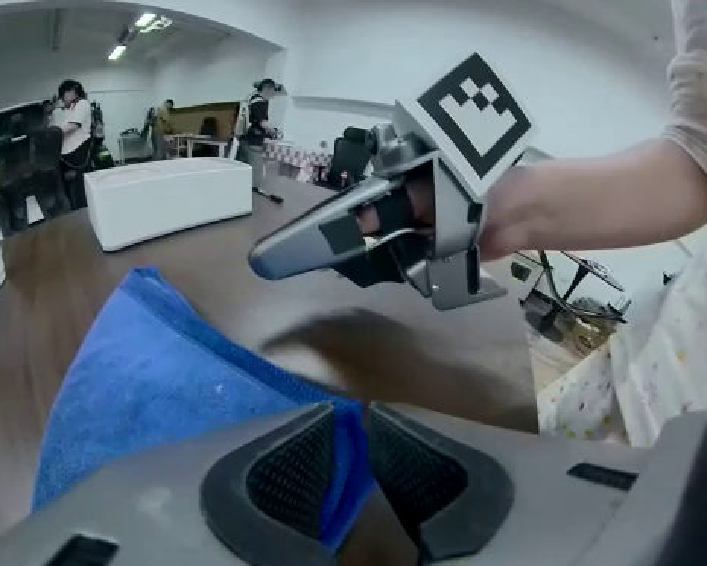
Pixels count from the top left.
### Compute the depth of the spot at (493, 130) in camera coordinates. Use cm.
9.6 cm

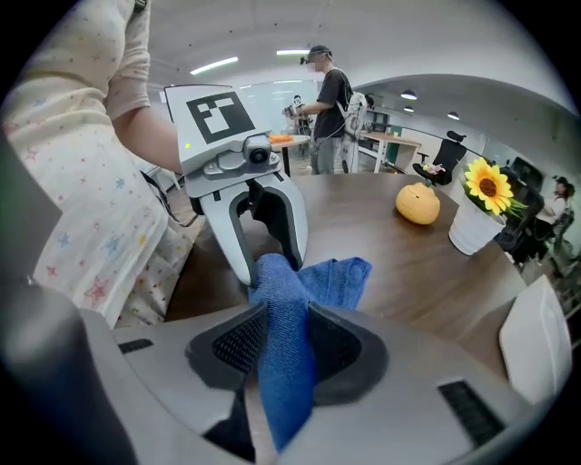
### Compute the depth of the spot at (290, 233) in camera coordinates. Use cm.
13.8 cm

